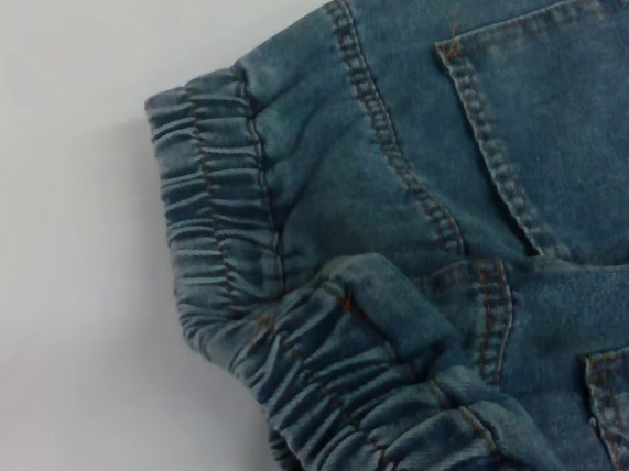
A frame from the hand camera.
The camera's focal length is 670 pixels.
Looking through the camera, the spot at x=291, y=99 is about 27.6 cm away.
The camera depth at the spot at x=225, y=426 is 24.6 cm.
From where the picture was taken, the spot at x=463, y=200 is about 26.9 cm away.
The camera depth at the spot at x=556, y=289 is 24.9 cm.
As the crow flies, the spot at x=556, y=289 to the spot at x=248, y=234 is 11.8 cm.
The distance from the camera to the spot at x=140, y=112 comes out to 29.6 cm.
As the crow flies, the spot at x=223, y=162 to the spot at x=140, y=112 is 5.4 cm.
